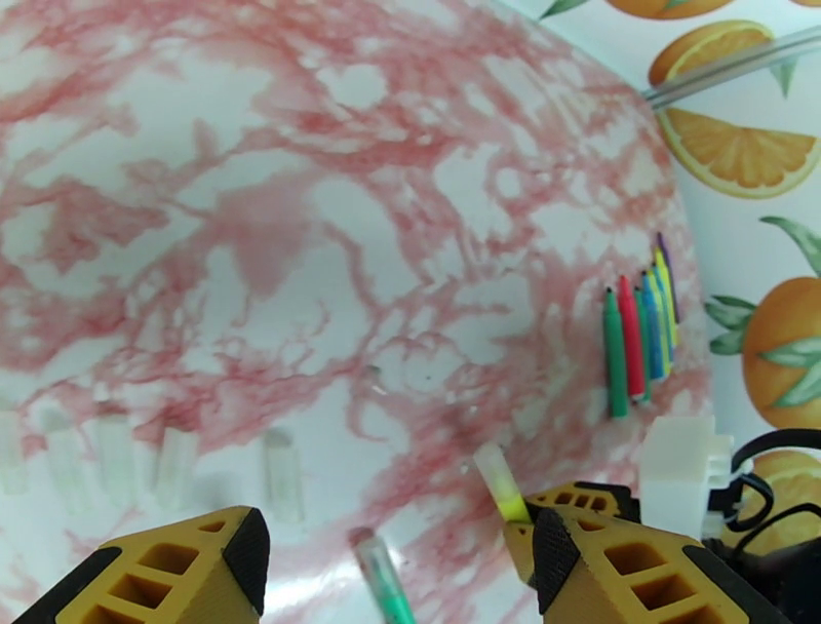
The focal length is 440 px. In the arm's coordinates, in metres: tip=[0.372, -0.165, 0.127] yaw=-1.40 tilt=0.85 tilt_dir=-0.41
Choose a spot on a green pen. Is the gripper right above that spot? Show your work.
Green pen: at (614, 339)
Going straight down, the gripper lands at: (266, 464)
Gap right in the picture ≈ 0.295 m
Gap up in the picture ≈ 0.083 m
Picture right, in the arm's axes = (cos(yaw), sin(yaw)) = (cos(-1.40), sin(-1.40)) = (0.170, -0.985)
Picture up, in the arm's axes = (-sin(yaw), cos(yaw)) = (0.985, 0.170)
Move = gap right × picture right + gap up × picture up = 0.295 × (0.170, -0.985) + 0.083 × (0.985, 0.170) = (0.132, -0.276) m
New position = tip + move = (0.372, -0.165) + (0.132, -0.276) = (0.504, -0.441) m
Distance to move = √(0.132² + (-0.276)²) = 0.306 m
Lined up (within 0.02 m)? 0.306 ≥ 0.02, so no
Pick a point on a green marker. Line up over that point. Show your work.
Green marker: at (636, 294)
Going straight down, the gripper lands at: (266, 464)
Gap right in the picture ≈ 0.357 m
Gap up in the picture ≈ 0.134 m
Picture right, in the arm's axes = (cos(yaw), sin(yaw)) = (cos(-1.40), sin(-1.40)) = (0.170, -0.985)
Picture up, in the arm's axes = (-sin(yaw), cos(yaw)) = (0.985, 0.170)
Move = gap right × picture right + gap up × picture up = 0.357 × (0.170, -0.985) + 0.134 × (0.985, 0.170) = (0.193, -0.329) m
New position = tip + move = (0.372, -0.165) + (0.193, -0.329) = (0.565, -0.494) m
Distance to move = √(0.193² + (-0.329)²) = 0.381 m
Lined up to begin with (within 0.02 m)? 0.381 ≥ 0.02, so no
